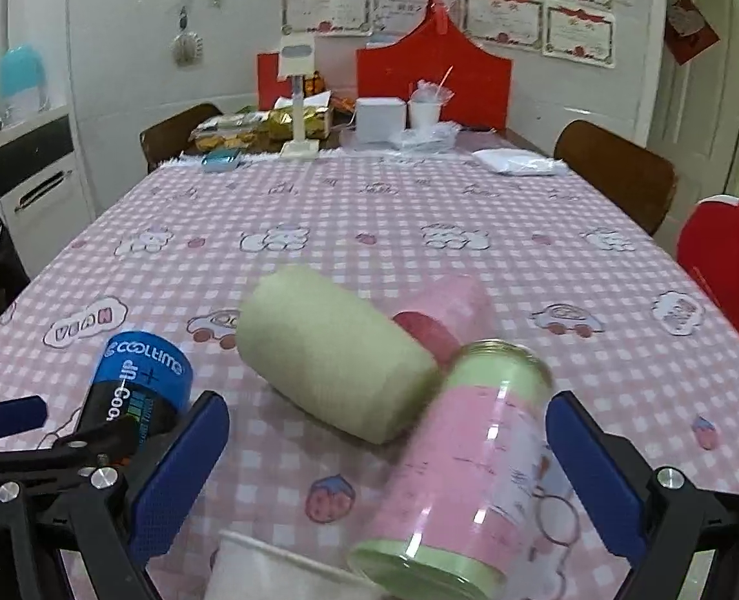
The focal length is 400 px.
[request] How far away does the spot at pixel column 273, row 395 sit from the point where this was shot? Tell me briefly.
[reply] 266 mm.
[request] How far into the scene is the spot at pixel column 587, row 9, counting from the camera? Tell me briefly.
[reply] Its depth is about 909 mm.
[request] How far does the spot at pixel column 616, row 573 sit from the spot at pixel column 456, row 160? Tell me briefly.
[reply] About 693 mm.
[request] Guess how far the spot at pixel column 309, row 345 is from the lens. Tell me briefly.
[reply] The camera is 215 mm from the spot at pixel column 309, row 345.
